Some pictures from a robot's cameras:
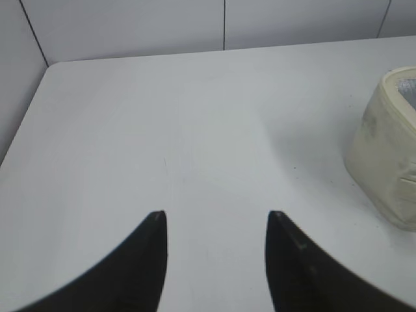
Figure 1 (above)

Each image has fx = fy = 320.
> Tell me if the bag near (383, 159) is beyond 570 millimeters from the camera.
No
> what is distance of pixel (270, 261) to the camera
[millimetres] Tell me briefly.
109 millimeters.
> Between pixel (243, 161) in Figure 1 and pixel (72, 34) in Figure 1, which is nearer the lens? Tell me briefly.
Should be pixel (243, 161) in Figure 1.
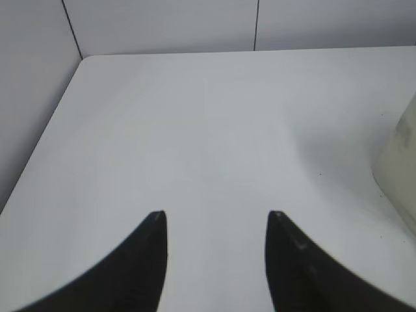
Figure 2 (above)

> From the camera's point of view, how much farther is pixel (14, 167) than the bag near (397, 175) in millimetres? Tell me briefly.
Just about 106 millimeters.
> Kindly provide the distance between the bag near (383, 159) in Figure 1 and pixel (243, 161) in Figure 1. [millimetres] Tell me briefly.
Best guess: 184 millimeters.
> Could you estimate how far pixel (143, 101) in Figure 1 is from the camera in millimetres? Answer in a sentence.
The camera is 589 millimeters from pixel (143, 101) in Figure 1.
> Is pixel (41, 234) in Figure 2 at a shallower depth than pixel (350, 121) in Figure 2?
Yes
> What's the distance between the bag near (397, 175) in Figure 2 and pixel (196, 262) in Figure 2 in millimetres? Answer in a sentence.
My estimate is 259 millimeters.
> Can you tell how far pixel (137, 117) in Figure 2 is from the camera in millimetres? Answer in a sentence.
It's about 559 millimeters away.
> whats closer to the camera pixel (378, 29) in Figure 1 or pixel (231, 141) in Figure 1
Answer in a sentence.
Pixel (231, 141) in Figure 1 is the nearer one.
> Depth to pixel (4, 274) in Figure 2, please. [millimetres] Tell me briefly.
Around 369 millimeters.
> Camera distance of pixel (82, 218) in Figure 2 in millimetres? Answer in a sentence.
It's 417 millimeters away.
